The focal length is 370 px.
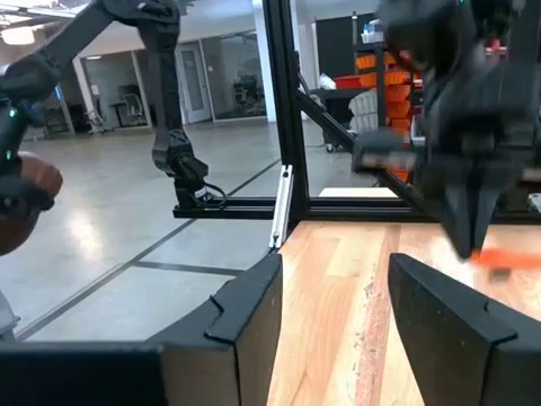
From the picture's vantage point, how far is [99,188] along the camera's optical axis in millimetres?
4566

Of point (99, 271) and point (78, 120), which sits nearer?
point (99, 271)

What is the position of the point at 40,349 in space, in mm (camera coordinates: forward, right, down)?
(37, -22, 14)

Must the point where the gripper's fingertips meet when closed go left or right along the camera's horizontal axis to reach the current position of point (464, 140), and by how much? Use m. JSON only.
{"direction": "right", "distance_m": 0.132}

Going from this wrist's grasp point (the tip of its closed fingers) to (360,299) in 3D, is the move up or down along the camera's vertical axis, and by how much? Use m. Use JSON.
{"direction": "down", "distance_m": 0.097}

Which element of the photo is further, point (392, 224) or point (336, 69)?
point (336, 69)

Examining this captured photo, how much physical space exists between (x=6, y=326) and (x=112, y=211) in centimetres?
319.2

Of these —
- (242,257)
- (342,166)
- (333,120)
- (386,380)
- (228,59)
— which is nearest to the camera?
(386,380)

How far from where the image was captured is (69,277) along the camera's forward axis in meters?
2.478

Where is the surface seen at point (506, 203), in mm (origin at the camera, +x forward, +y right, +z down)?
(556, 380, 1)

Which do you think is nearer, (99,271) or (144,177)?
(99,271)

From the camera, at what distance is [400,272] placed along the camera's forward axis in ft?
0.301

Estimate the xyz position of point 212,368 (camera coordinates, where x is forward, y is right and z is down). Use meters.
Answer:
(0.049, -0.008, 0.022)

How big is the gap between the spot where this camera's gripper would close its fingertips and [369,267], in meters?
0.410

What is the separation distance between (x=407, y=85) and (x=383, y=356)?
229.8cm

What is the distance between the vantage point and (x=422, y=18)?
10.19 inches

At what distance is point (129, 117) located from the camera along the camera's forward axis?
557.4 centimetres

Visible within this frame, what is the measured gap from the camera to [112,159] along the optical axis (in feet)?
17.944

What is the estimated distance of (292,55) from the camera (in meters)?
0.583

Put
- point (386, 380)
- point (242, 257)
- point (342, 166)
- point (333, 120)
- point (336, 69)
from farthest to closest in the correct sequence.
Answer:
point (336, 69) > point (342, 166) > point (242, 257) > point (333, 120) > point (386, 380)

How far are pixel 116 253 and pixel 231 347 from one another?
291.6cm

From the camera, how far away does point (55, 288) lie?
2372 millimetres

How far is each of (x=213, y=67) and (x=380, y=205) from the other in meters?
5.176

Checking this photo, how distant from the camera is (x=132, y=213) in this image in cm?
351.1

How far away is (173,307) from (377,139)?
1.878 m

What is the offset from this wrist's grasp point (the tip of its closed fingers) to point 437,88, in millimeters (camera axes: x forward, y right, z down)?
(185, 120, -114)

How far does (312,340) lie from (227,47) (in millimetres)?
5408
